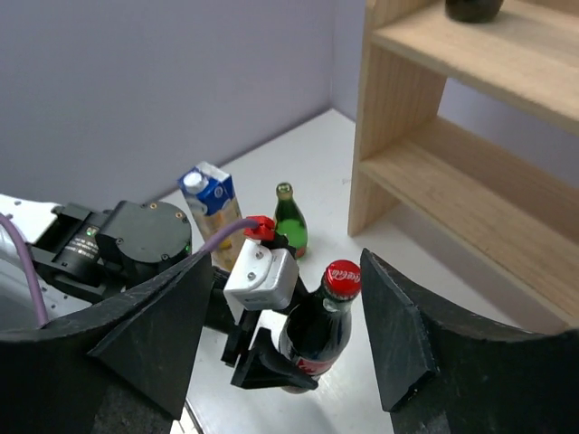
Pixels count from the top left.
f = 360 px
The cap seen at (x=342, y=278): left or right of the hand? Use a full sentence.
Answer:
The side of the gripper that the cap seen at (x=342, y=278) is on is the right.
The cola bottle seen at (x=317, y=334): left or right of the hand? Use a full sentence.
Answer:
The side of the gripper that the cola bottle seen at (x=317, y=334) is on is the right.
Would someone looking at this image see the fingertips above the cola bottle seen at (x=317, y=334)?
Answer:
Yes.
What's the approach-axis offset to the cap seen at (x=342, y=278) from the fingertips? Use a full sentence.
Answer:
For the fingertips to be even with the cap seen at (x=342, y=278), the arm must advance 3.7 cm.
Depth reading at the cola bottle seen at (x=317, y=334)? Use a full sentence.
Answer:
From the lens, the cola bottle seen at (x=317, y=334) is about 30.1 cm away.
